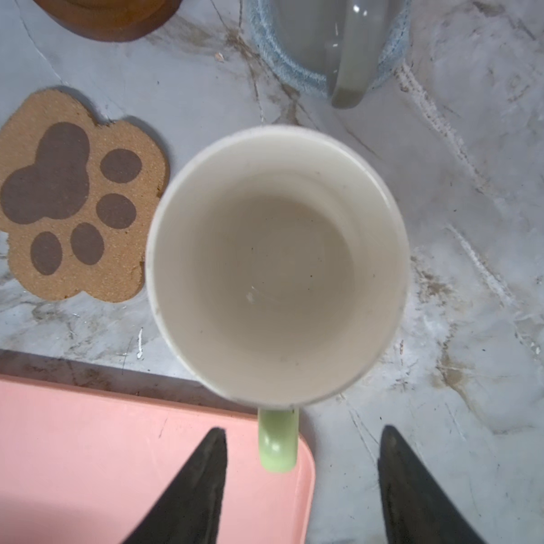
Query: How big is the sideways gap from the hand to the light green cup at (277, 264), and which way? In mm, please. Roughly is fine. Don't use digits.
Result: Eighteen millimetres left.
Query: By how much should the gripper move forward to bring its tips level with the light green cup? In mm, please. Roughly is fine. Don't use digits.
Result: One hundred eleven millimetres.
